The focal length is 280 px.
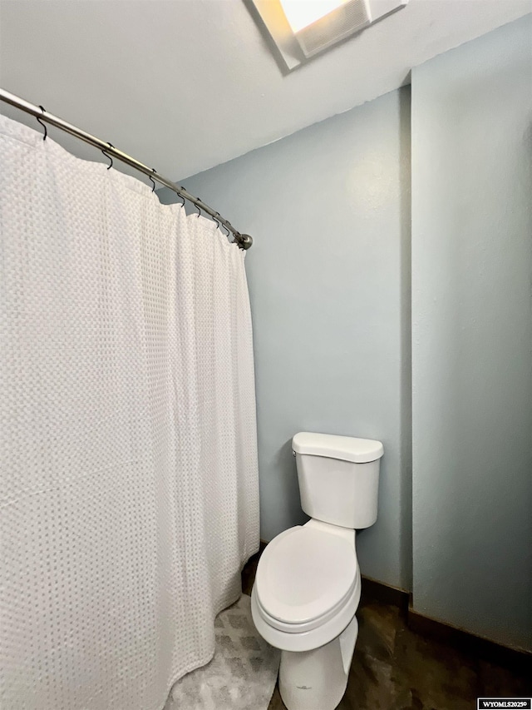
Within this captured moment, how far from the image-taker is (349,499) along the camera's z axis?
1.20 meters

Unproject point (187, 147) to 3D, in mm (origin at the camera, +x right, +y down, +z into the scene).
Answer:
(-413, -1089, 1477)

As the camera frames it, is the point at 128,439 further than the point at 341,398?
No

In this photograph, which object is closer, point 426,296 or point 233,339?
point 426,296

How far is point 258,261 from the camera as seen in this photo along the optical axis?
5.06 feet

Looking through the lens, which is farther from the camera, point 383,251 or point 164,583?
point 383,251

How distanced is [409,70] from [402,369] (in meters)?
1.17

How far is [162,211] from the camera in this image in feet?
3.38

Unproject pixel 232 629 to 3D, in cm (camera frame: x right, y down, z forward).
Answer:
(-14, 118, 121)

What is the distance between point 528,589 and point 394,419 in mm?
687

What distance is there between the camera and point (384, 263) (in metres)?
1.22

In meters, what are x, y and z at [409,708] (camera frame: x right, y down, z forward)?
(0.47, 1.15, 0.92)

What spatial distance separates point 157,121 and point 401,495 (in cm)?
201

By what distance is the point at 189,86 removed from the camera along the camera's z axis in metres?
1.12

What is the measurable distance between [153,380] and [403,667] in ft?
4.57

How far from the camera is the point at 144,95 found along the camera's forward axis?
1.15 m

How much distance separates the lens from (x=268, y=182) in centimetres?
148

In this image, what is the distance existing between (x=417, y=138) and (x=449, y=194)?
0.25 m

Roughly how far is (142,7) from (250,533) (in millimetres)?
2125

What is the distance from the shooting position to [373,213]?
1233 mm

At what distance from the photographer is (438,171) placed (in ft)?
3.41
